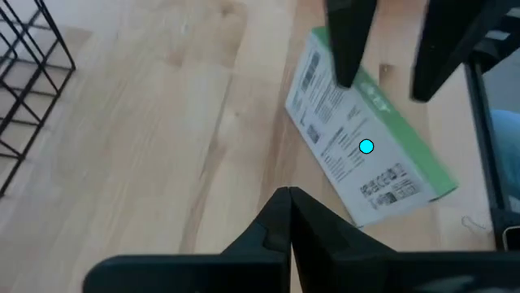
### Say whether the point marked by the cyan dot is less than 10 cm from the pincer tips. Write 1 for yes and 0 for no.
1

